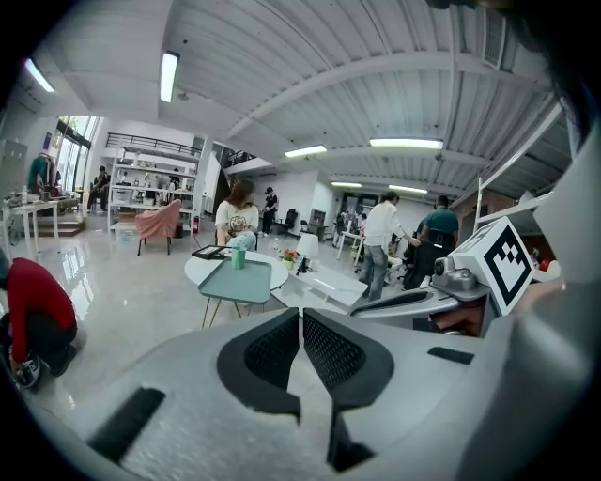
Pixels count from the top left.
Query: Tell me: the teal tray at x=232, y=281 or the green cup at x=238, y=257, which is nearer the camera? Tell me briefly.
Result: the teal tray
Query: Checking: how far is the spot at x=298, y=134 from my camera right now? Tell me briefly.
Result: Maybe 2.99 metres.
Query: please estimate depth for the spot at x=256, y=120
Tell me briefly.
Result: 2.41 metres from the camera.
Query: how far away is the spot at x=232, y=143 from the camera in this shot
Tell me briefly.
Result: I'd say 3.43 metres.
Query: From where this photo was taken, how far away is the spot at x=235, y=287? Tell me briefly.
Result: Estimated at 0.47 metres.
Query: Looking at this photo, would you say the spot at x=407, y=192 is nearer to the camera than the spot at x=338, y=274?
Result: Nope
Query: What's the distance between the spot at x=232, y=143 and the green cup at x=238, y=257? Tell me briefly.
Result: 4.40 metres
